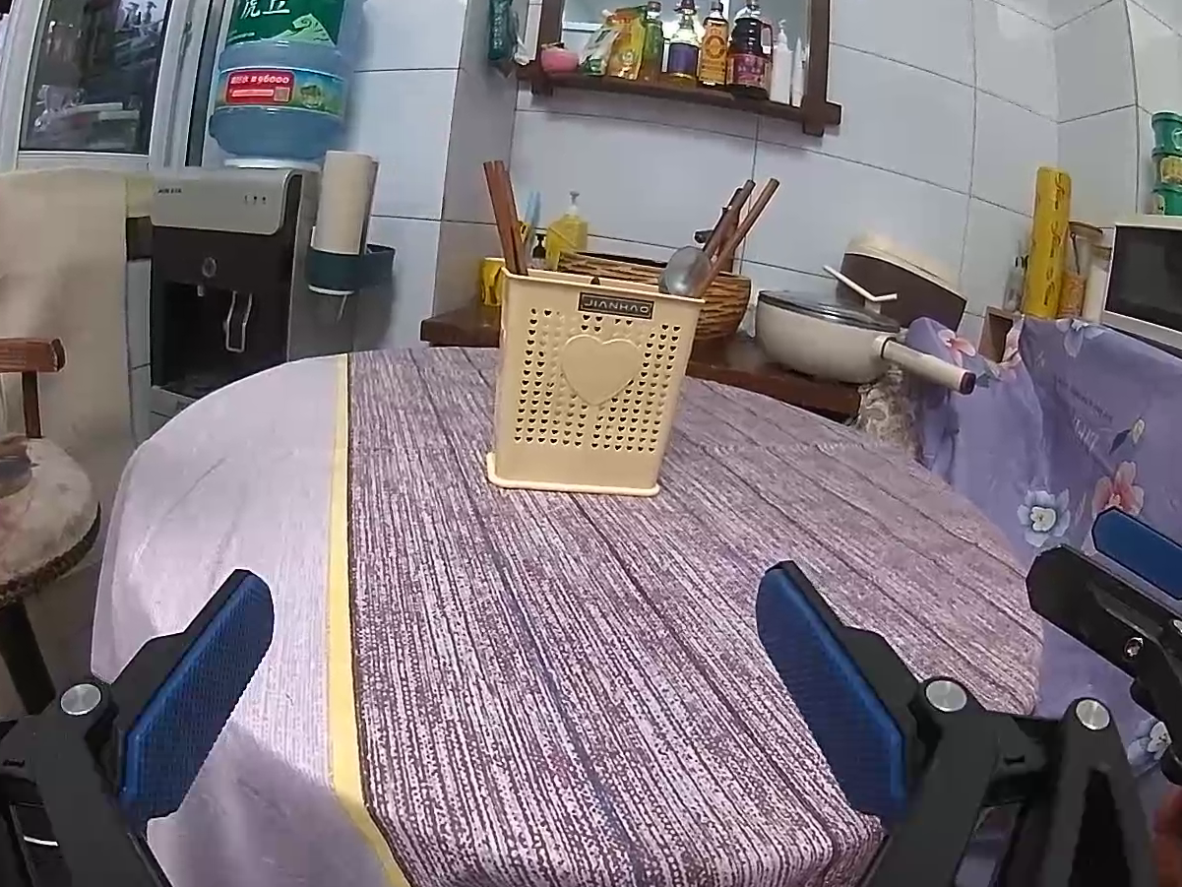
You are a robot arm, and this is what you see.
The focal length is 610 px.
Does the heart emblem fit in 20 millimeters of space side to side?
Answer: No.
I'd like to know which is nearer the camera: the pan or the heart emblem.
Answer: The heart emblem is closest.
